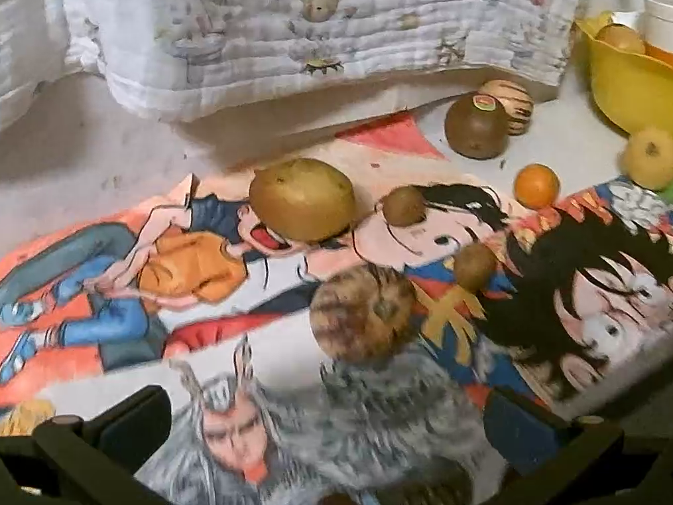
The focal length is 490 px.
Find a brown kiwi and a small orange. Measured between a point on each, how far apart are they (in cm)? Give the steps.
Brown kiwi: at (406, 204), depth ≈ 32.5 cm
Small orange: at (534, 183), depth ≈ 32.7 cm
Offset across the image ≈ 9.7 cm
Depth offset = 32.7 − 32.5 = 0.2 cm
Straight-line distance = √(offset across the image² + depth offset²) = √(9.7² + 0.2²) = 9.7 cm
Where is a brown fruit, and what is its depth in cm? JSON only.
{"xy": [475, 121], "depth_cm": 37.6}
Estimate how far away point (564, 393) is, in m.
0.226
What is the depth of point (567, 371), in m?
0.236
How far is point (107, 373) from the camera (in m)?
0.242
